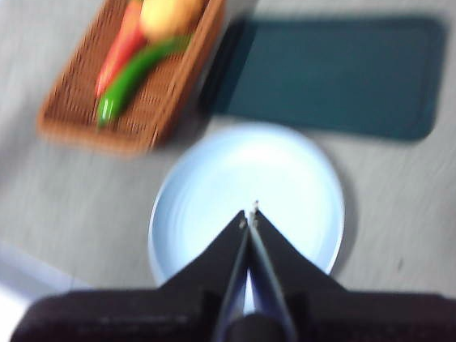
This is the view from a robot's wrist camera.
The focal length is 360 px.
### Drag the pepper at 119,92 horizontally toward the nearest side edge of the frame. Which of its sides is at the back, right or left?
Right

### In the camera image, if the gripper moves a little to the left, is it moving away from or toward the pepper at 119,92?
Toward

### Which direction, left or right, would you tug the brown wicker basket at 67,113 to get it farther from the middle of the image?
Left

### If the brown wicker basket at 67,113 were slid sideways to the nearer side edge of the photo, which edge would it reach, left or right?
Left

